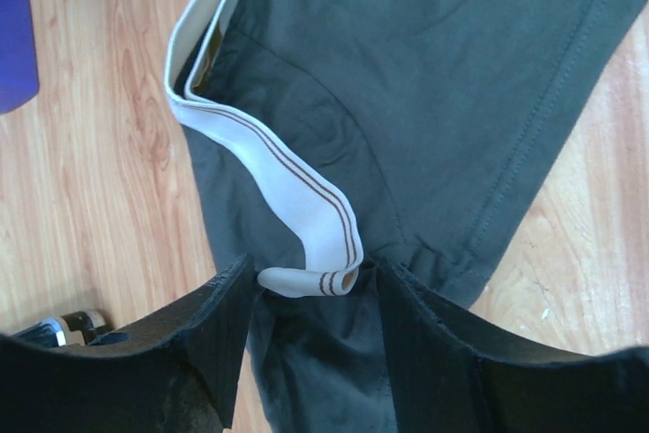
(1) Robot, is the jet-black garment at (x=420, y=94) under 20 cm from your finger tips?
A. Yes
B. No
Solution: A. Yes
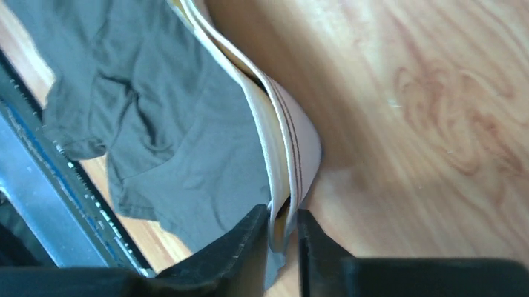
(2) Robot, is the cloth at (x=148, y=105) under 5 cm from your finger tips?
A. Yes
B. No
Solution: B. No
